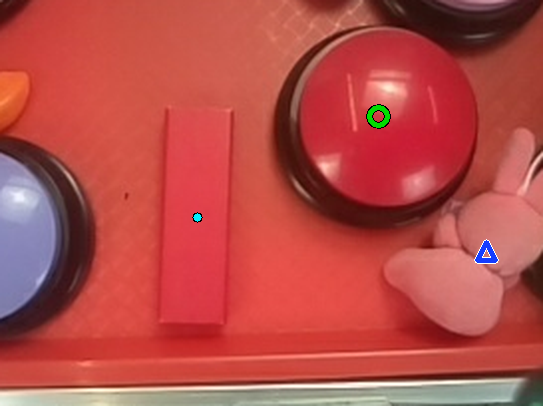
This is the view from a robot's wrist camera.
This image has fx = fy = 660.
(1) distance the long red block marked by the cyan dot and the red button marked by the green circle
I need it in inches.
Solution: Approx. 3.3 inches
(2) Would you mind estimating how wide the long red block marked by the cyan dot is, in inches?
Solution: Approx. 1.1 inches
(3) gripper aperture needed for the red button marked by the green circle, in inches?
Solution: Approx. 3.2 inches
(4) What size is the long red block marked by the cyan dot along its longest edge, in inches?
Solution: Approx. 3.6 inches
